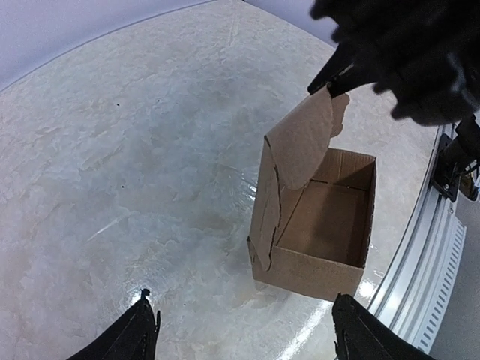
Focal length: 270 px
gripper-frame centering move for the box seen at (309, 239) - 7.3cm right / 9.0cm down.
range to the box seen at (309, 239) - 27.3cm.
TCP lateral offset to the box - 7.3cm right.
